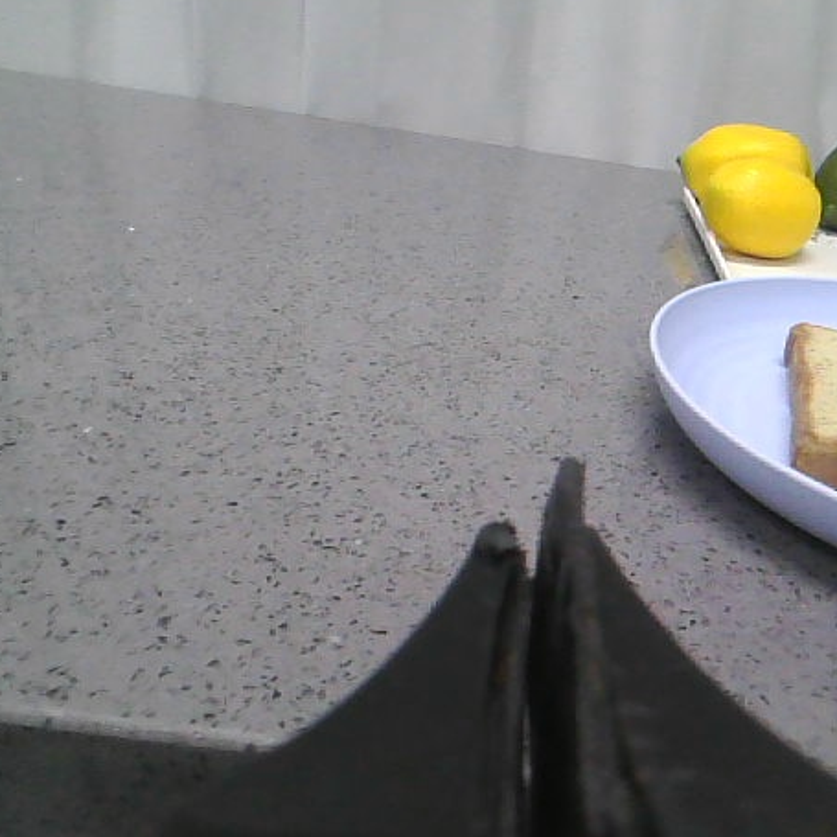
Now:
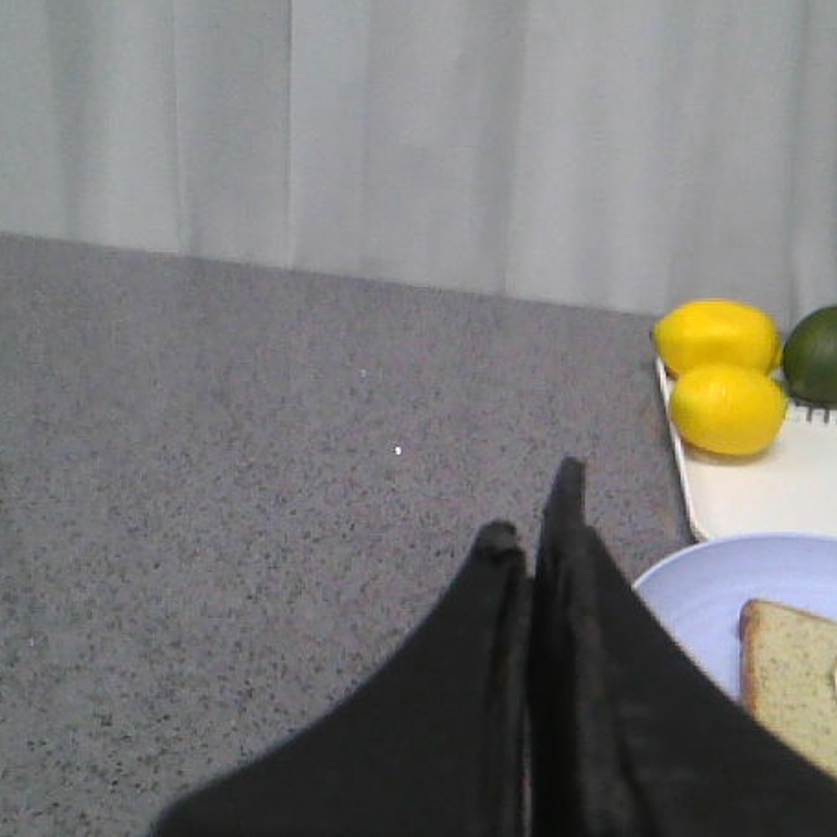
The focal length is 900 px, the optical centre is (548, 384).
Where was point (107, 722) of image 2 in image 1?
[129, 378]
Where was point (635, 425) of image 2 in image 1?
[664, 233]
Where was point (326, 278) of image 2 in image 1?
[341, 124]
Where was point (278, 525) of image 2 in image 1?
[302, 268]
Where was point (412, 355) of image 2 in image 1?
[433, 176]
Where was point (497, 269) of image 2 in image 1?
[516, 121]
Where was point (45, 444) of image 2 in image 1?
[57, 201]
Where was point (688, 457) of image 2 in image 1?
[721, 252]
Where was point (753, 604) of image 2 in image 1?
[801, 326]
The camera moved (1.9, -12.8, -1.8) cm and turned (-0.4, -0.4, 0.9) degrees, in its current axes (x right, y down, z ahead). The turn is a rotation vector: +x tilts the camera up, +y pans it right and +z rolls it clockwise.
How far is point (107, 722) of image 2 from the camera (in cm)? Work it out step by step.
Same point in image 1: (129, 378)
Lens distortion: small
Without the rotation = (129, 378) rotated by (0.4, 0.4, -0.9) degrees = (137, 378)
Disparity in y = 378 - 722 = -344 px
Pixels from centre = 378 - 384 = -6 px
Depth = (focal length × move down - pixels from centre × move ahead) / disparity = (900 × (-12.8) - (-6) × (-1.8)) / (-344) = (-11520 - 10.8) / (-344) = -11530.8 / (-344) = 33.5 cm
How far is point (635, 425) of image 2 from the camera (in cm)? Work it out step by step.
Same point in image 1: (664, 233)
Lens distortion: small
Without the rotation = (664, 233) rotated by (0.4, 0.4, -0.9) degrees = (668, 225)
Disparity in y = 225 - 425 = -200 px
Pixels from centre = 225 - 384 = -159 px
Depth = (focal length × move down - pixels from centre × move ahead) / disparity = (900 × (-12.8) - (-159) × (-1.8)) / (-200) = (-11520 - 286.2) / (-200) = -11806.2 / (-200) = 59.0 cm
